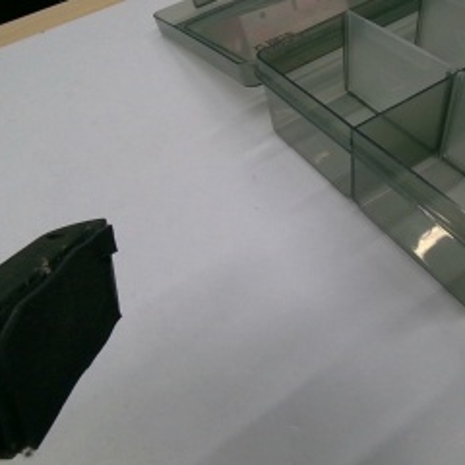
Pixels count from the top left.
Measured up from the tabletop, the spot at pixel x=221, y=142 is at 0.000 m.
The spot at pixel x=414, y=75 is 0.031 m above the tabletop.
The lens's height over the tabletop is 0.136 m.
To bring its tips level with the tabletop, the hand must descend 0.045 m.
